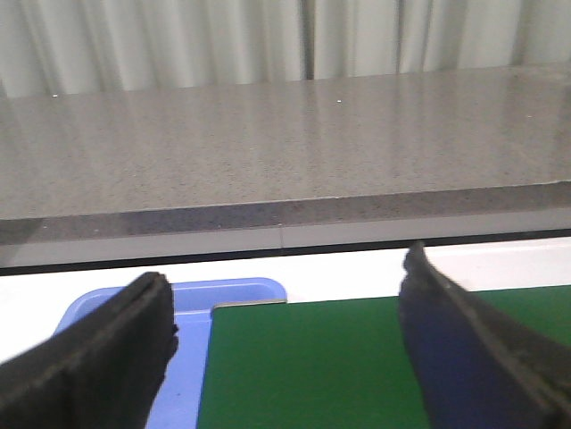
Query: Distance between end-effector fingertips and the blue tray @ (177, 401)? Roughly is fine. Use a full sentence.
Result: The blue tray is located 38 cm from the end effector's fingertips.
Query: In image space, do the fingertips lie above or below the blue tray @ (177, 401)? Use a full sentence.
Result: The fingertips appear above the blue tray @ (177, 401) in the shot.
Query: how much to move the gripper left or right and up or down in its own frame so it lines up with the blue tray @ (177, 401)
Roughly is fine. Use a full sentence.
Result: To center the blue tray @ (177, 401) on the tool axis, the gripper moves 10 cm left and 27 cm down.
